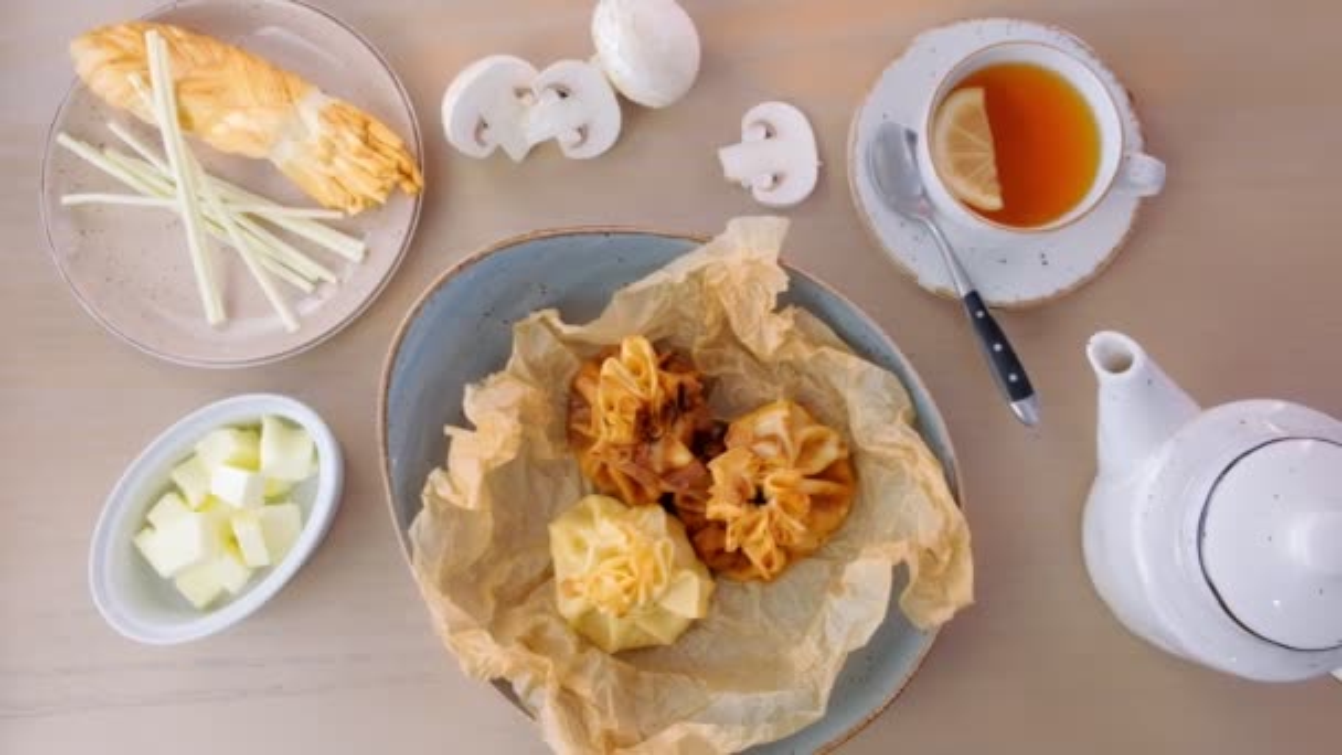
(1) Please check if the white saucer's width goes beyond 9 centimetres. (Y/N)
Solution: Y
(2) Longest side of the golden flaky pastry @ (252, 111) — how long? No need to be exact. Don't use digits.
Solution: nineteen centimetres
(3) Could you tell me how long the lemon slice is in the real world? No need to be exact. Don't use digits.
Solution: six centimetres
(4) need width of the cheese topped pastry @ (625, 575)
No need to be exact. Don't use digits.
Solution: eight centimetres
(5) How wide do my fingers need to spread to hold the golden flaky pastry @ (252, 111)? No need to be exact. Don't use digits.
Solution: five centimetres
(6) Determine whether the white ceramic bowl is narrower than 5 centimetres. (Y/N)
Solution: N
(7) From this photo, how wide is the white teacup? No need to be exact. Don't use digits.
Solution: nine centimetres
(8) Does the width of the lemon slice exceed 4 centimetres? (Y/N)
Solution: N
